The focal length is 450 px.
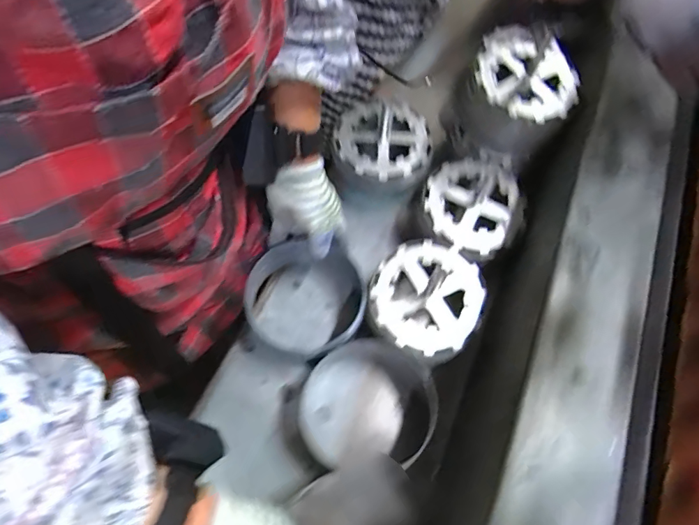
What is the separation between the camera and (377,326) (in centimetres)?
49.3

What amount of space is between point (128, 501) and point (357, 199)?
0.455 meters

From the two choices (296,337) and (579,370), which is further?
(296,337)

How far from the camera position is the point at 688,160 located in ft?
1.520

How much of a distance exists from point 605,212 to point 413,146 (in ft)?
0.835

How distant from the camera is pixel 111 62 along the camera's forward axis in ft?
0.554

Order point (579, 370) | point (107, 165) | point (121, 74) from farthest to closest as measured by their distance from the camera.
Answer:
point (579, 370), point (107, 165), point (121, 74)

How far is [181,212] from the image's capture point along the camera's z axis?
1.182 ft

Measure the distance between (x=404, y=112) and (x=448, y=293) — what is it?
0.890ft

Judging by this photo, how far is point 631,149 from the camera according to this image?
48.9 centimetres

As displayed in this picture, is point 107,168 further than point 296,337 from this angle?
No

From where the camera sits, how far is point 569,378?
372 mm

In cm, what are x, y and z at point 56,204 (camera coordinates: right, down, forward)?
(-12.8, -2.5, 19.7)

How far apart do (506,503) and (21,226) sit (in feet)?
1.130

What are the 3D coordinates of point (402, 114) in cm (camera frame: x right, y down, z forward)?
(7.3, -20.4, 62.4)

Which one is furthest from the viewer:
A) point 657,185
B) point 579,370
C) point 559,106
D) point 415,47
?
point 415,47

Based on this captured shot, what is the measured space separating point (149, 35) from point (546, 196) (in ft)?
1.687

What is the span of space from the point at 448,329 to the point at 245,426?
0.253 metres

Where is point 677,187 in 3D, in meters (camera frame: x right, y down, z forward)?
(0.332, -0.076, 0.459)

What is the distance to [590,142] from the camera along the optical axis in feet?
1.518

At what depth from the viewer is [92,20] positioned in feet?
0.504

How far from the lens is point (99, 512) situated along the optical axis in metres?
0.254

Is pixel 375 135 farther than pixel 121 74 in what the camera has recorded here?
Yes
